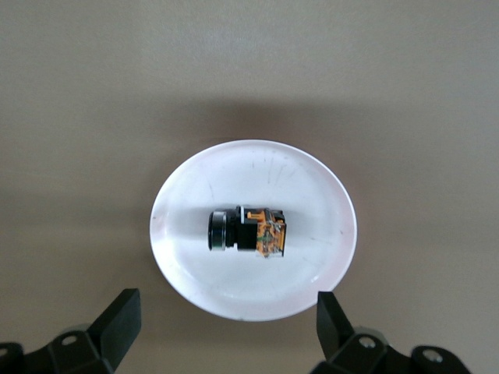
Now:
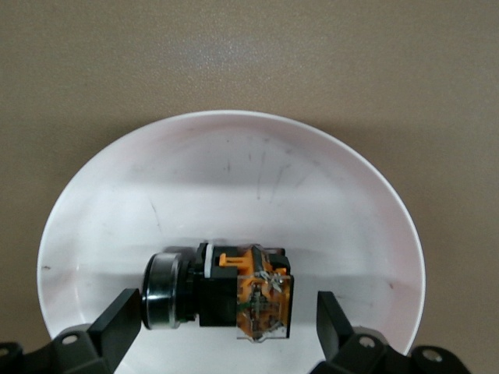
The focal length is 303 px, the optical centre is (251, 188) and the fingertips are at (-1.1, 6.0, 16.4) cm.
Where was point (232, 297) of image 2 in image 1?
[254, 234]
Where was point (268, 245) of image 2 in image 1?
[273, 208]
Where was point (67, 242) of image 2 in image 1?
[163, 205]
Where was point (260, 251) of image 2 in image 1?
[269, 211]
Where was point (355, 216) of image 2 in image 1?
[322, 193]
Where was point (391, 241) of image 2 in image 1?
[340, 208]
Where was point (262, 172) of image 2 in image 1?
[271, 168]
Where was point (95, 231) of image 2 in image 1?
[177, 198]
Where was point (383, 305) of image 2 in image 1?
[337, 244]
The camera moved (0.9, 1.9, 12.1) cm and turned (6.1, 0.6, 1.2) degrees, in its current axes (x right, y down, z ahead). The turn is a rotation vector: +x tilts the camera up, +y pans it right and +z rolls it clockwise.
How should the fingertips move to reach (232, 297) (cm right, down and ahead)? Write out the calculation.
In image 1: (254, 234)
Lens distortion: small
With the camera's turn undone = (254, 234) rotated by (-6.1, -0.6, -1.2) degrees = (252, 268)
Disparity in y = 268 - 297 = -29 px
Pixels from centre = 268 - 188 = 80 px
Depth = (focal length · move down - pixels from centre · move ahead) / disparity = (303 · 1.9 - 80 · 12.1) / (-29) = (575.7 - 968) / (-29) = -392.3 / (-29) = 13.5 cm
Right of the camera = (x - centre x) · depth / focal length = (232 - 251) · 13.5 / 303 = -0.8 cm
Down from the camera = (y - centre y) · depth / focal length = (297 - 188) · 13.5 / 303 = 4.9 cm
From the fingertips = (right, down, depth) - fingertips = (-0.8, 4.9, 13.5) - (-1.1, 6.0, 16.4) = (0.3, -1.1, -2.9) cm
Would the fingertips close on that exact spot? maybe
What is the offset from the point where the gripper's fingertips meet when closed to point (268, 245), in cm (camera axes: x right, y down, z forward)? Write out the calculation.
In image 1: (273, 208)
Lens distortion: small
With the camera's turn undone = (273, 208) rotated by (-6.1, -0.6, -1.2) degrees = (271, 240)
Disparity in y = 240 - 245 = -5 px, too small to triangulate
Depth ≈ 15.8 cm
Right of the camera = (x - centre x) · depth / focal length = (268 - 251) · 15.8 / 303 = 0.9 cm
Down from the camera = (y - centre y) · depth / focal length = (245 - 188) · 15.8 / 303 = 3.0 cm
From the fingertips = (right, down, depth) - fingertips = (0.9, 3.0, 15.8) - (-1.1, 6.0, 16.4) = (2.0, -3.0, -0.6) cm
Would the fingertips close on that exact spot? no
